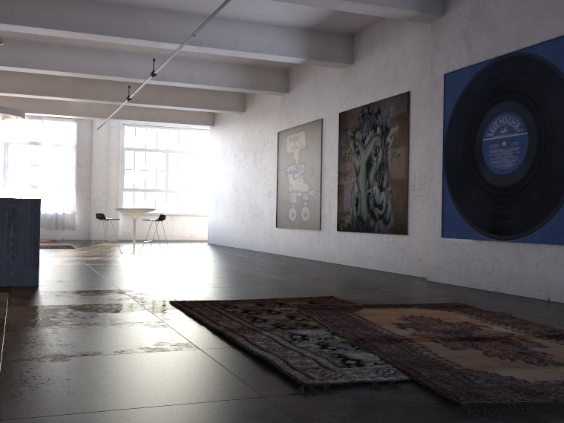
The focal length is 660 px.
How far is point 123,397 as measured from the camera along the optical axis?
113 inches

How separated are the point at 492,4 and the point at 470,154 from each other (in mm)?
1757

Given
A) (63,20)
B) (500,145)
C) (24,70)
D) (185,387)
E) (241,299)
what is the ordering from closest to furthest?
(185,387), (241,299), (500,145), (63,20), (24,70)

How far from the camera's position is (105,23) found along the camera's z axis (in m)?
9.77

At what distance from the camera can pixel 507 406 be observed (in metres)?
2.86

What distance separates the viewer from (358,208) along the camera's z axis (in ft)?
36.2

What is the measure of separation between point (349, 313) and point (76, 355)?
2.37 metres

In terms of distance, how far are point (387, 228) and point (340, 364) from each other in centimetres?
682

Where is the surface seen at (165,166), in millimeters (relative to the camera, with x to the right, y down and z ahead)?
(-3897, -1496, 21871)

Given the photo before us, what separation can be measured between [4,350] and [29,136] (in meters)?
17.7

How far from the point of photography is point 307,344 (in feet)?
13.3

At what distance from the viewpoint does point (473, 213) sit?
311 inches

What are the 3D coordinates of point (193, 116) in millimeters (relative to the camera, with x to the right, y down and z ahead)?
(-2588, -2757, 19130)

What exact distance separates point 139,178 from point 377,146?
1268cm

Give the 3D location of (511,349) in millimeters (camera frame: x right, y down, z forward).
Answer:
(1383, 833, 3965)

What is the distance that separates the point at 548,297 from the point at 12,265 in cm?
570

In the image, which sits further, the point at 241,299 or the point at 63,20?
the point at 63,20

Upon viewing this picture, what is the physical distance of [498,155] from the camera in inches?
296

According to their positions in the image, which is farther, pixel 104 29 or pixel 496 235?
pixel 104 29

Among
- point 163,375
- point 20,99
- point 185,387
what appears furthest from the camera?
point 20,99

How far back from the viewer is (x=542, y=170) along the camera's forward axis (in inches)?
271

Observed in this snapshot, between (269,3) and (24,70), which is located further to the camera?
(24,70)

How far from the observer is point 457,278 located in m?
8.17
